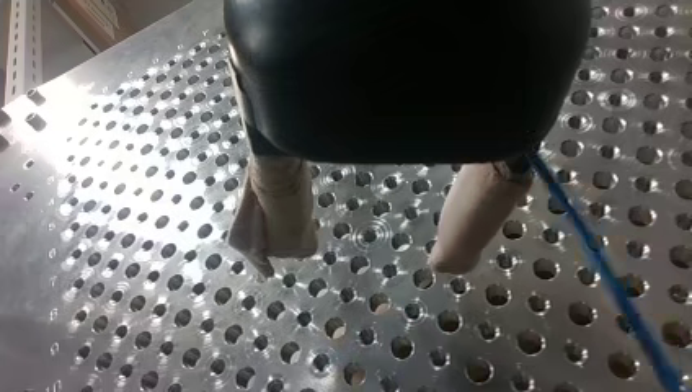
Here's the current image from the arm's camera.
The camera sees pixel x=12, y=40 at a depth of 35 in.
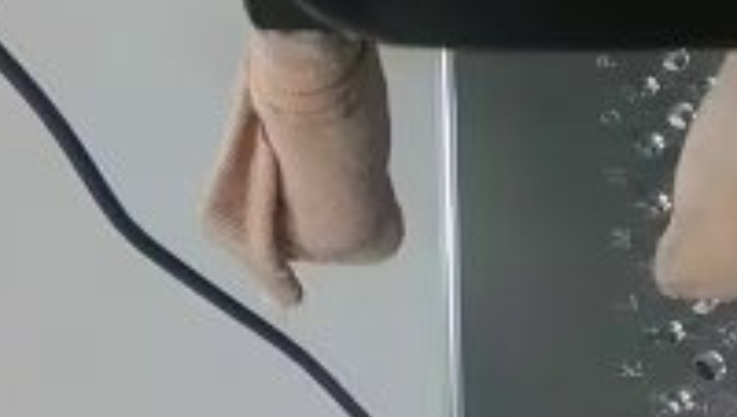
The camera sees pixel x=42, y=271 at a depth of 14 in.
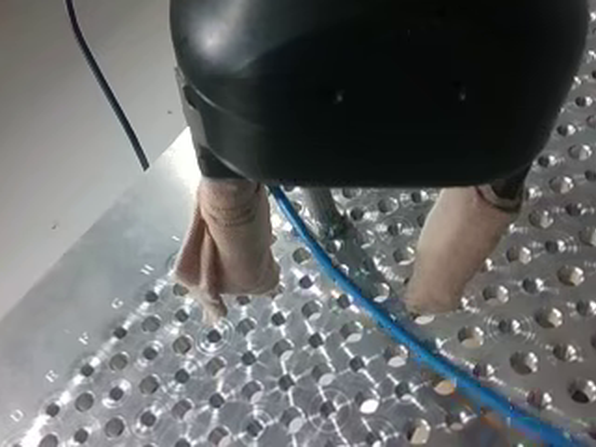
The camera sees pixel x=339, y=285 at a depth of 9 in.
